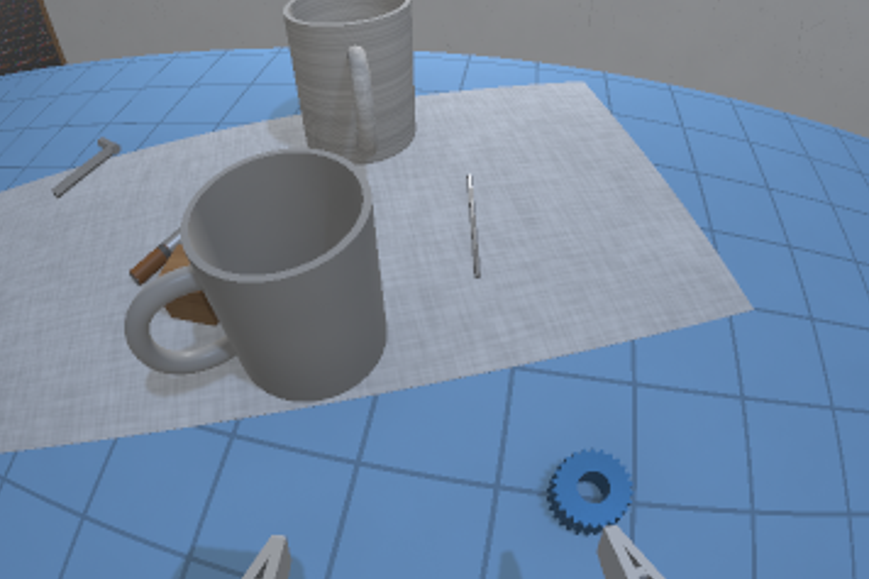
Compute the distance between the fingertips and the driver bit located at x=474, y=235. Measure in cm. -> 18.2 centimeters
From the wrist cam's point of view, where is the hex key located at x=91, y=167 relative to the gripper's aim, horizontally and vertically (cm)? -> left: 23.6 centimeters / up: 7.2 centimeters
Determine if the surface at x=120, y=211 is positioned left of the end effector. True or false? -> true
